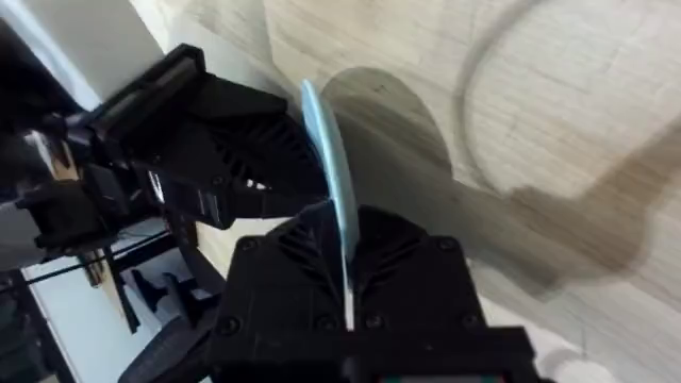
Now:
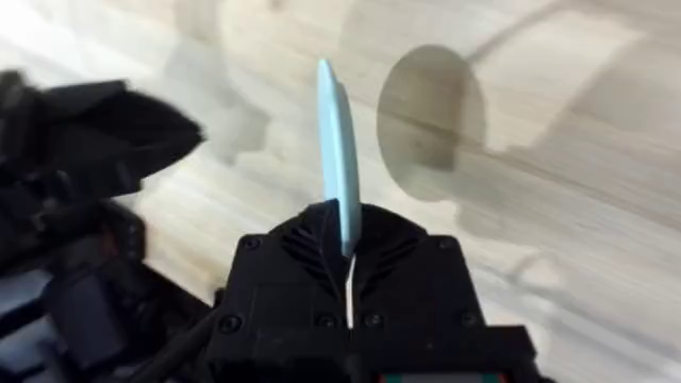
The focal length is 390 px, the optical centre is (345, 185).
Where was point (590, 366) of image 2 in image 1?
out of view
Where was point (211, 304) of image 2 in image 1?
hidden
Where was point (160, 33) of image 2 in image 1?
[177, 16]
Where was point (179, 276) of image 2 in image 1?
[223, 271]
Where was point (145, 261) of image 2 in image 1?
[198, 248]
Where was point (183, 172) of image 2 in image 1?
hidden
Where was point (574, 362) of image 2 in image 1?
out of view
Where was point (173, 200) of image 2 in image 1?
hidden
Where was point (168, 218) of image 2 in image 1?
hidden
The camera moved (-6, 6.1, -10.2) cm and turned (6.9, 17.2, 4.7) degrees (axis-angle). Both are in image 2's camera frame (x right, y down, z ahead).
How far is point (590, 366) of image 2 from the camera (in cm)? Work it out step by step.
In image 1: out of view, so can't triangulate
Depth ≈ 29.9 cm
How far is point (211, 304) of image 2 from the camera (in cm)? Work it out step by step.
In image 1: hidden, so can't triangulate
Depth ≈ 49.3 cm
